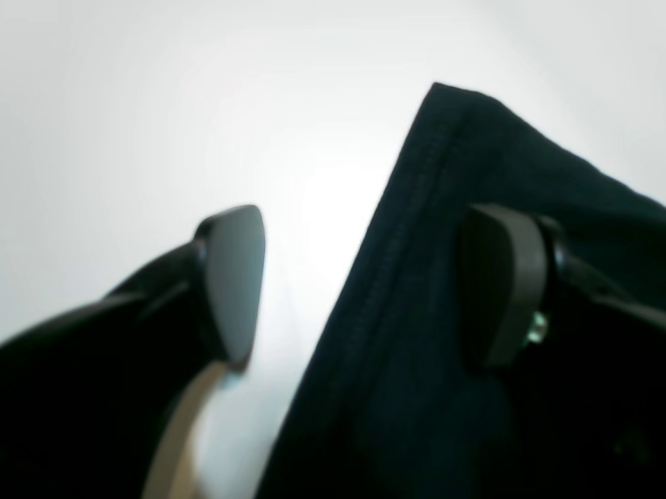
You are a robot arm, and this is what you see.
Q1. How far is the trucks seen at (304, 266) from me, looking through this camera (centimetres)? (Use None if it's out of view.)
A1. None

